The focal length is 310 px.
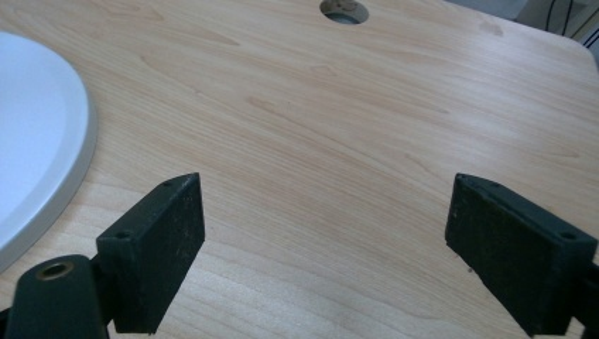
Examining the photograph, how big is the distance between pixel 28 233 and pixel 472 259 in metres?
0.190

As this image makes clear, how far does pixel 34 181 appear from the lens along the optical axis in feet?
0.519

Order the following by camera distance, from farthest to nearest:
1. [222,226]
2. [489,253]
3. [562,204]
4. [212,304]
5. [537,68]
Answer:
[537,68], [562,204], [222,226], [212,304], [489,253]

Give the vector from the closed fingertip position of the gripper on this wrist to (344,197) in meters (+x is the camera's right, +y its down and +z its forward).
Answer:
(0.019, 0.008, 0.075)

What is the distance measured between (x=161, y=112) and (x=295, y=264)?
0.135 metres

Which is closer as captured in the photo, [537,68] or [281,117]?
[281,117]

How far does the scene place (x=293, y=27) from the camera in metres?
0.278

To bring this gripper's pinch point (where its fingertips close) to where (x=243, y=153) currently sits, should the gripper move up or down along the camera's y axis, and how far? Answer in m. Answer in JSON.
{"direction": "up", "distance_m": 0.019}

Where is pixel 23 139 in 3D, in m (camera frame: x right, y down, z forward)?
(-0.155, -0.018, 0.171)

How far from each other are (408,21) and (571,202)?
0.213 m

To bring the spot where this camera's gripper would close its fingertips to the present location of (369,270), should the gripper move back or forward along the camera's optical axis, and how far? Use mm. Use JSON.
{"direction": "forward", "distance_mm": 52}

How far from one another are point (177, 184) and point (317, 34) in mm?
234

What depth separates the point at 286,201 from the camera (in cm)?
18.1

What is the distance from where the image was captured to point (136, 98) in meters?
0.210

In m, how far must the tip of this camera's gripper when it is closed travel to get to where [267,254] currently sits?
0.067

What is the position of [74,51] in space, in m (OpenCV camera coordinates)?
(-0.168, -0.089, 0.228)

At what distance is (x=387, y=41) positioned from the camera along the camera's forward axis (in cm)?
28.4

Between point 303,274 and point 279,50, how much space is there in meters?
0.185

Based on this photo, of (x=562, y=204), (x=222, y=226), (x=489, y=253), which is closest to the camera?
(x=489, y=253)

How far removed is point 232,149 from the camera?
0.645 ft

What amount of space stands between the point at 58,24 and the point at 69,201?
6.59 inches

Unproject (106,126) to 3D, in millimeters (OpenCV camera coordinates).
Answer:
(-122, -28, 195)

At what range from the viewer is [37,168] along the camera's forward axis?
0.532ft

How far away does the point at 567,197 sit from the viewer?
20.8cm

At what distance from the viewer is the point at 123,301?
6.6 cm

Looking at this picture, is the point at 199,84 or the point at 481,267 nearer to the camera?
the point at 481,267

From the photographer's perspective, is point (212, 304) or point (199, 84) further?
point (199, 84)
